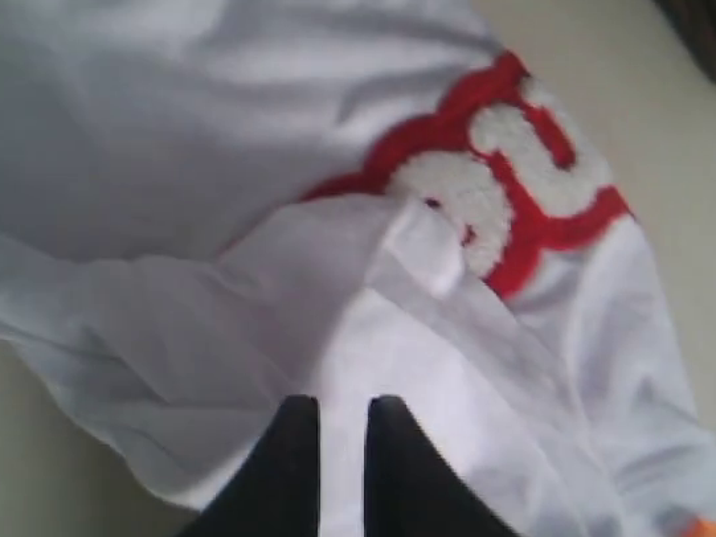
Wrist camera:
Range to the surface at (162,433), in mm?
164mm
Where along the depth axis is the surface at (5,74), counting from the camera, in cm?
19.7cm
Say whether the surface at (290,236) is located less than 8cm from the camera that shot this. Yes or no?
no
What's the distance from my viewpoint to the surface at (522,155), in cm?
22.2cm
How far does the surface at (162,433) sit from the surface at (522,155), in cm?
14.4cm
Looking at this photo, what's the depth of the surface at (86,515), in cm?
19.8cm
